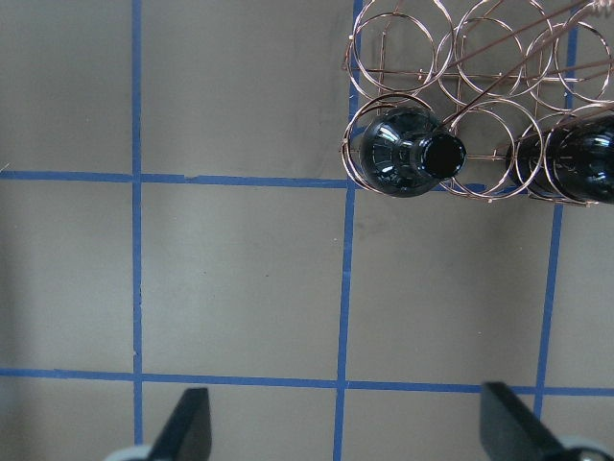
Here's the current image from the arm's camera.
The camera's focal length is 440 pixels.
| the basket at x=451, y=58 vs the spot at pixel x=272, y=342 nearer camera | the basket at x=451, y=58 |
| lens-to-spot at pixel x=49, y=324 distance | 0.529 meters |
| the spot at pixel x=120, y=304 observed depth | 0.525 meters |
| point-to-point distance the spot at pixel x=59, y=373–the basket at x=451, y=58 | 0.575 meters |
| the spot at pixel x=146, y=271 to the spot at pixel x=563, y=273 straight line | 0.488 meters |
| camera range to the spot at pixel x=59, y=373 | 0.537 meters |
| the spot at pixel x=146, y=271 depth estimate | 0.520 meters |
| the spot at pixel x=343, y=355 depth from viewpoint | 0.531 meters |
